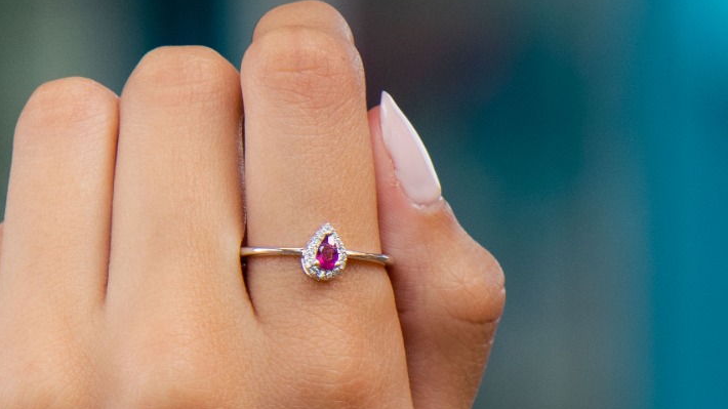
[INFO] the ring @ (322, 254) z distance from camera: 236 mm
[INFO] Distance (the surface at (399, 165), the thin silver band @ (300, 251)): 24 mm
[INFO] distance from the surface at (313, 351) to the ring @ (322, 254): 12 mm
